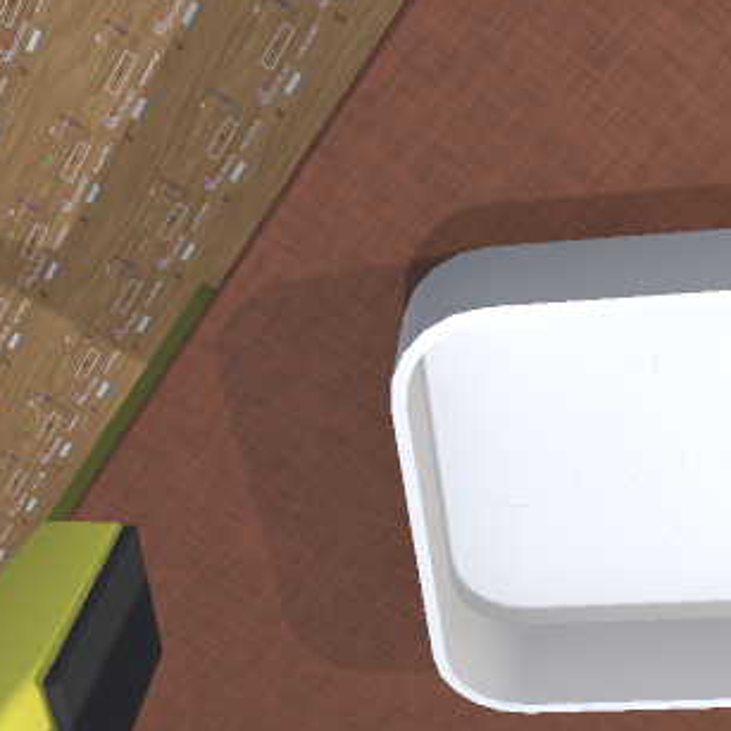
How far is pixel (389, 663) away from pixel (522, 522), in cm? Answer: 10.1 cm
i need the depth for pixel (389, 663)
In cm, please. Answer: 38.6 cm
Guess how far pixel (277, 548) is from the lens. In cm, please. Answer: 35.7 cm
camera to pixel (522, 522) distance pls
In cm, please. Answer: 33.0 cm
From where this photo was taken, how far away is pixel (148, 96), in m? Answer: 1.172 m
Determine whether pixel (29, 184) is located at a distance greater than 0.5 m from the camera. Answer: yes
